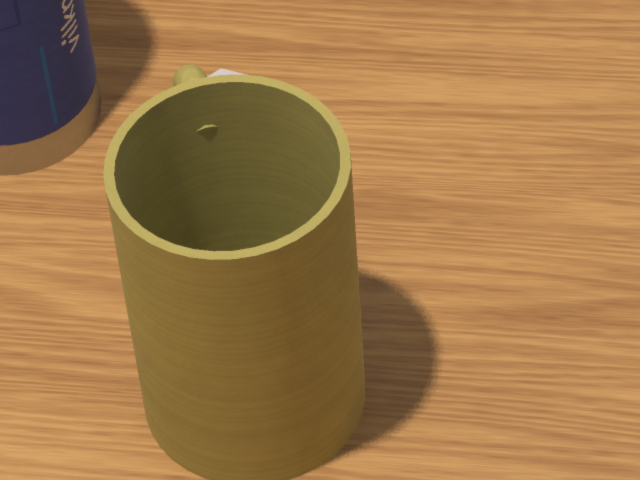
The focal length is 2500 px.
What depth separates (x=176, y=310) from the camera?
2.308 ft

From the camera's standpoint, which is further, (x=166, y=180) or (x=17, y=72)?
(x=17, y=72)

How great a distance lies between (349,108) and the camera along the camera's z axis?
0.862 m

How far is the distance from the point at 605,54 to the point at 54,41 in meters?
0.195

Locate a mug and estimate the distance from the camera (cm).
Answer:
(248,317), 70.1 cm

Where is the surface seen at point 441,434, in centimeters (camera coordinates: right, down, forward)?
(3.7, 6.0, 77.2)

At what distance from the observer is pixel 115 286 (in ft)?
2.680

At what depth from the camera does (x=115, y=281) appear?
0.818 m

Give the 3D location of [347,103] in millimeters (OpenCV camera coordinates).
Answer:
(9, -47, 864)

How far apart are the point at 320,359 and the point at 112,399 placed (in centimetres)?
8.9

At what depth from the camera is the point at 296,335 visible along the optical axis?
2.342ft

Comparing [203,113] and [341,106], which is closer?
[203,113]

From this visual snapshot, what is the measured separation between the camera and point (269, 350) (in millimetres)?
714

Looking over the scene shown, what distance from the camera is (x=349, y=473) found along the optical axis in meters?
0.765

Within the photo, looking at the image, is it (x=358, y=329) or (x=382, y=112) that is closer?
(x=358, y=329)

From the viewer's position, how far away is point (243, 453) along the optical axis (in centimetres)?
75.0

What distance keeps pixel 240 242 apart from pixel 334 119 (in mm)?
81

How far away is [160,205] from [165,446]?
77mm
